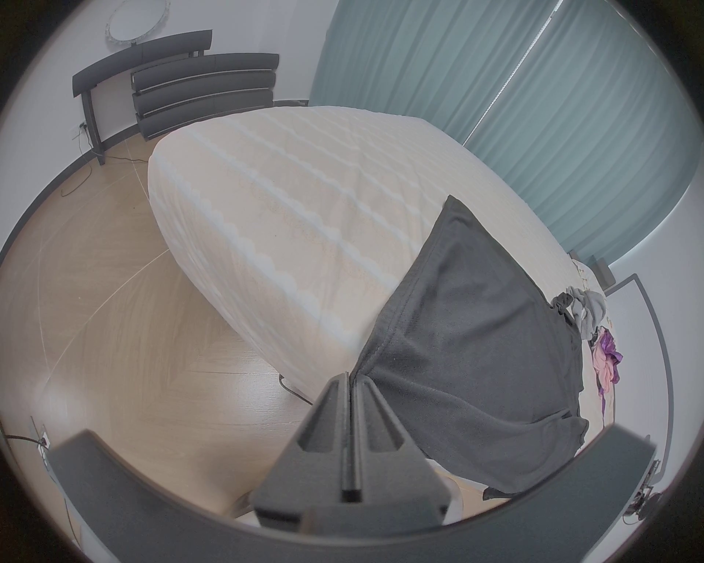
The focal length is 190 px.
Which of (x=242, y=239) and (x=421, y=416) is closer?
(x=421, y=416)

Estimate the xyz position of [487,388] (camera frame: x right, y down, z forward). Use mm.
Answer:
(149, 117, 163)

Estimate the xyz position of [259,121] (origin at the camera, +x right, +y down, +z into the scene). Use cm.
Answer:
(-18.6, -32.4, 28.9)

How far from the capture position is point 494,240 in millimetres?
316

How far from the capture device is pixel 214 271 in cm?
21.9

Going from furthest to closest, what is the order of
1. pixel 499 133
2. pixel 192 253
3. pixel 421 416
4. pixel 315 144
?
pixel 499 133, pixel 315 144, pixel 192 253, pixel 421 416

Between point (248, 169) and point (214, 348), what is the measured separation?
484 mm

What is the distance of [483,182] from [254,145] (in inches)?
31.34

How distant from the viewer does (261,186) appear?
0.210m

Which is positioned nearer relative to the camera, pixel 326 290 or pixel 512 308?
pixel 326 290

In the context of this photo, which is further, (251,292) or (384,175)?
(384,175)

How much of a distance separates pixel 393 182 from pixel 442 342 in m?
0.273

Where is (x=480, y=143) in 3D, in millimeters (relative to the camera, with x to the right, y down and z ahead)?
(984, -1059, 1075)

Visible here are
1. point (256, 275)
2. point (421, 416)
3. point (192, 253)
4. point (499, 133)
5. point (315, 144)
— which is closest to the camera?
point (421, 416)

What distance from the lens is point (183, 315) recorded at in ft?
1.483

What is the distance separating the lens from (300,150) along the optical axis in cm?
27.3

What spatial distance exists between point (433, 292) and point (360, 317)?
0.087 meters

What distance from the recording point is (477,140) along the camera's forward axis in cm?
107.3

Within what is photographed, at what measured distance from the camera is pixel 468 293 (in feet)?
0.712

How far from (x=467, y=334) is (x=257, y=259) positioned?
23.6 cm

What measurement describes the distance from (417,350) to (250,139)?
0.391 meters

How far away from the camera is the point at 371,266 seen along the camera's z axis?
0.204m

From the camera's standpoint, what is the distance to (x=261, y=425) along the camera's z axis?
0.401m
